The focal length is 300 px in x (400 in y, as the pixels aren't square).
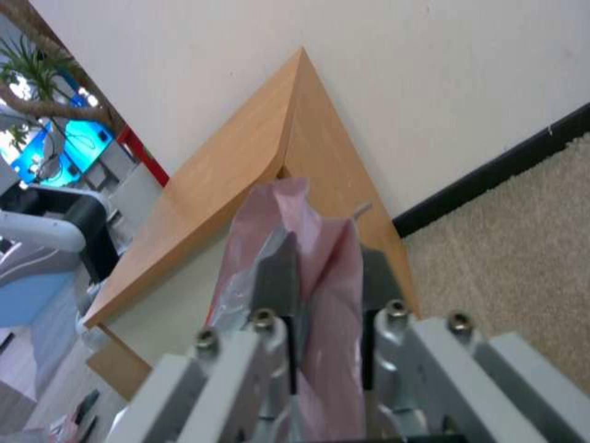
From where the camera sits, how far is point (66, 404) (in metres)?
1.722

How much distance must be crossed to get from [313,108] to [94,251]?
65.92 inches

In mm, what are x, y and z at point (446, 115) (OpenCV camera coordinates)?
(311, -167, 628)

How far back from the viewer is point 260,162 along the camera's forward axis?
31.9 cm

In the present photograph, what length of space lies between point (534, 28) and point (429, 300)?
1.396 feet

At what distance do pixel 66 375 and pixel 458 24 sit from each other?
8.530 ft

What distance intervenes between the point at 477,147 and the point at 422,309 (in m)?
0.290

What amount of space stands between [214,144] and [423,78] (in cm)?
42.4

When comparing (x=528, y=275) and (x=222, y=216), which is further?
(x=528, y=275)

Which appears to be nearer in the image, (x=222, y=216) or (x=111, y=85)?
(x=222, y=216)

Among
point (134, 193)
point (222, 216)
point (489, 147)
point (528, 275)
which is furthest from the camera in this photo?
point (134, 193)

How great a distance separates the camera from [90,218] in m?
1.582

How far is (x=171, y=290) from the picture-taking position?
0.413 meters

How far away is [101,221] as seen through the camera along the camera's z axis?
5.346 ft

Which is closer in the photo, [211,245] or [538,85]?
[211,245]

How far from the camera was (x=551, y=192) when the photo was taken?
605mm

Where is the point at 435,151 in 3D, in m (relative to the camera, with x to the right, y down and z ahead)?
(0.306, -0.118, 0.668)

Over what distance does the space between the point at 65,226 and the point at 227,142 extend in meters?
1.422

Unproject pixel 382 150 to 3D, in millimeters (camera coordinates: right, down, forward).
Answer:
(191, -120, 677)

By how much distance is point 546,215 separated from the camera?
1.929ft

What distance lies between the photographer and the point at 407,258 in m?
0.726

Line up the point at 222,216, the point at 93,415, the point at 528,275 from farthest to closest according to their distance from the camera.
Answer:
the point at 93,415, the point at 528,275, the point at 222,216

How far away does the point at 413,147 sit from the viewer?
0.669 m
